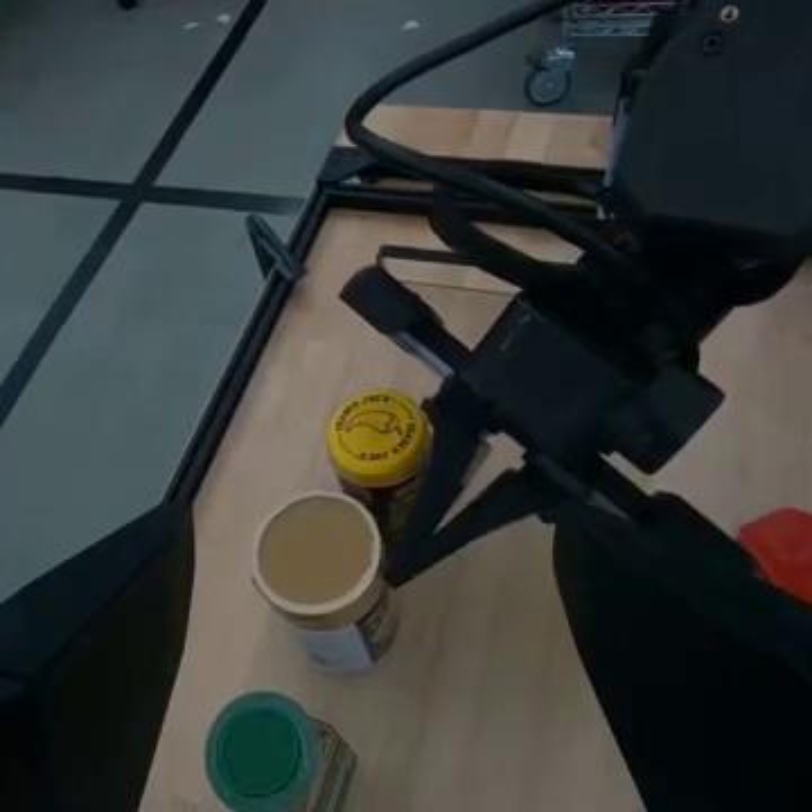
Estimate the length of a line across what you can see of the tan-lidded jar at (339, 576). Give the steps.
True span ≈ 5.1 cm
Edge pixels: (287, 616), (382, 544)
Span in pixels = √((382 − 287)² + (616 − 544)²) = 119 px
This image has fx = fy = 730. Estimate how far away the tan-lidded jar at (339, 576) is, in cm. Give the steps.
Depth = focal length × true span ÷ span in pixels = 730 × 5.1 ÷ 119 = 31.3 cm
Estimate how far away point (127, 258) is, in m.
2.047
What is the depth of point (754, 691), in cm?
6.6
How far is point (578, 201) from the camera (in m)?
0.752
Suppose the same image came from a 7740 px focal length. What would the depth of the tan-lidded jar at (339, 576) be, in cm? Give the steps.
Depth = focal length × true span ÷ span in pixels = 7740 × 5.1 ÷ 119 = 331.7 cm
